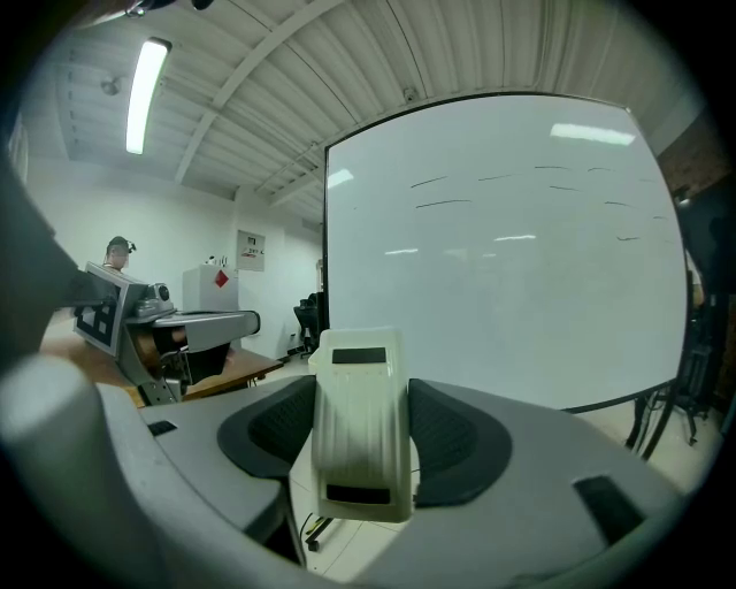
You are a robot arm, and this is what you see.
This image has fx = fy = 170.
pixel x=255, y=243 range from camera (centimetres): 226.6
depth reading for pixel x=435, y=151 (centimetres): 36.8
camera range gap pixel x=266, y=334 over pixel x=271, y=426 (centimetres): 230.6
closer to camera (pixel x=334, y=333 vs pixel x=267, y=392): pixel x=267, y=392
